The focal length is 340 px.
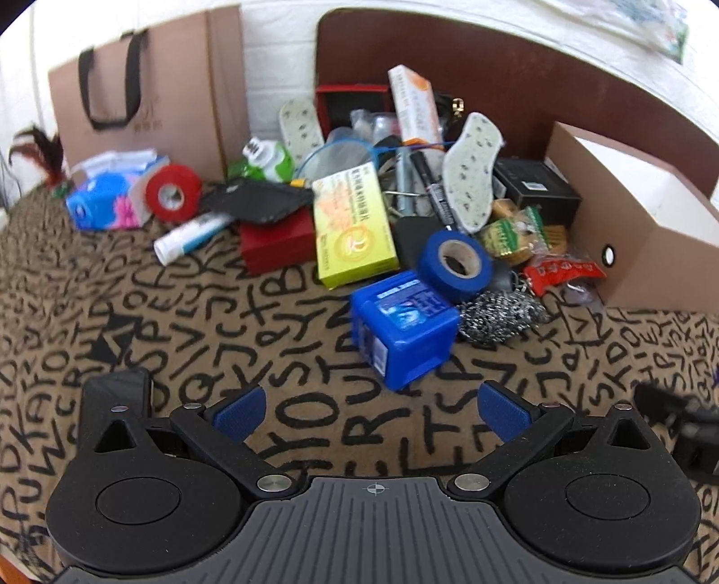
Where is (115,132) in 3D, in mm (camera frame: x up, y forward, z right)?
(249, 327, -371)

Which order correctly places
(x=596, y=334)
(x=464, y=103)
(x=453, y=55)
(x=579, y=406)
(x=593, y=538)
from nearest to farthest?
(x=593, y=538), (x=579, y=406), (x=596, y=334), (x=453, y=55), (x=464, y=103)

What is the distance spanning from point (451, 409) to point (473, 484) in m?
0.170

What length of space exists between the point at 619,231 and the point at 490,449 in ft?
0.881

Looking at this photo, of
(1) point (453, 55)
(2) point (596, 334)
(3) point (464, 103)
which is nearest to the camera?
(2) point (596, 334)

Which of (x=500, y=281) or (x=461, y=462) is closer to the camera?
(x=461, y=462)

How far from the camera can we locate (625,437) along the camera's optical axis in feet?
0.234

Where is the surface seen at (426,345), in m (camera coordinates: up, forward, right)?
(-0.026, 0.213, 0.034)

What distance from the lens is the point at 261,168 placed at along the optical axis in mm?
353

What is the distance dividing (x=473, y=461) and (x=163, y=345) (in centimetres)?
25.2

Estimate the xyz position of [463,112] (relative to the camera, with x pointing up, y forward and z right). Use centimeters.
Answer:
(29.3, 43.8, 13.9)

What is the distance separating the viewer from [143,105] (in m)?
0.311

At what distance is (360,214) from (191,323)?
0.177m

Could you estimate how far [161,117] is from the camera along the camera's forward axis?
329mm

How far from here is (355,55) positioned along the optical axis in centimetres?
38.5

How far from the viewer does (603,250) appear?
12.30 inches

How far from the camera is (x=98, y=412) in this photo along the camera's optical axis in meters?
0.181

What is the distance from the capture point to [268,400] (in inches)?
8.63

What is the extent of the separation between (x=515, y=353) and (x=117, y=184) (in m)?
0.478

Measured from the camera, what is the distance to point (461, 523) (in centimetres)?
4.9

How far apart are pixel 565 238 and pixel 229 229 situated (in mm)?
394

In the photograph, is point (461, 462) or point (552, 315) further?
point (552, 315)

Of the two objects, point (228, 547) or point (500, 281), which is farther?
point (500, 281)
